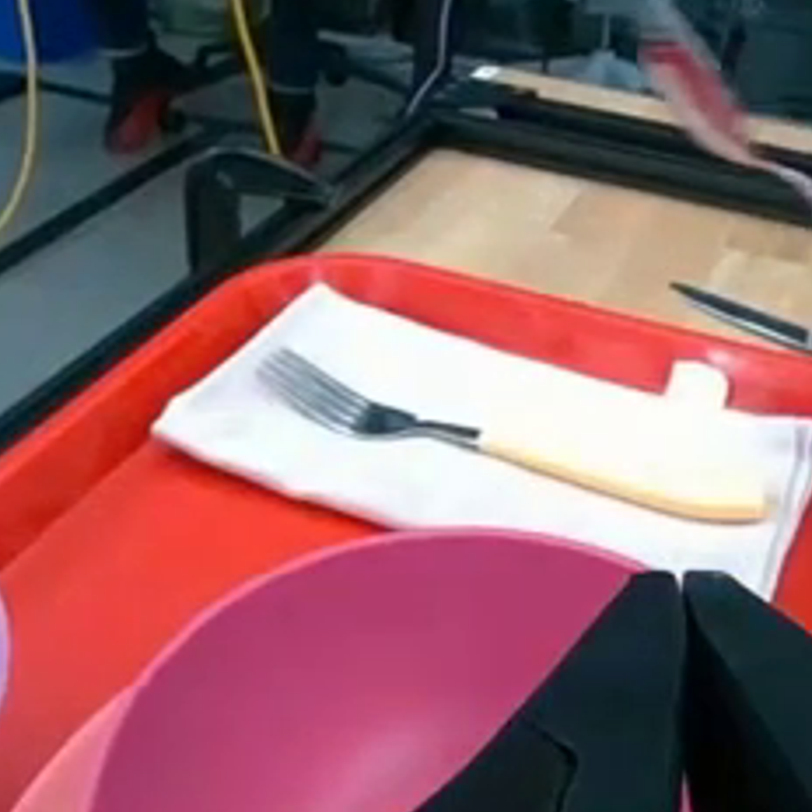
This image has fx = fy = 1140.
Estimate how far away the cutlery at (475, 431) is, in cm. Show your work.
Real size: about 20.8 cm
Endpoints: (264, 379), (767, 503)
Apparent size = sqrt((767 - 264)^2 + (503 - 379)^2) = 518 px
Depth = focal length * real size / apparent size = 1140 * 20.8 / 518 = 45.8 cm
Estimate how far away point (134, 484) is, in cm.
41.9
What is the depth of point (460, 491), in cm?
42.9
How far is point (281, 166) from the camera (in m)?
0.598
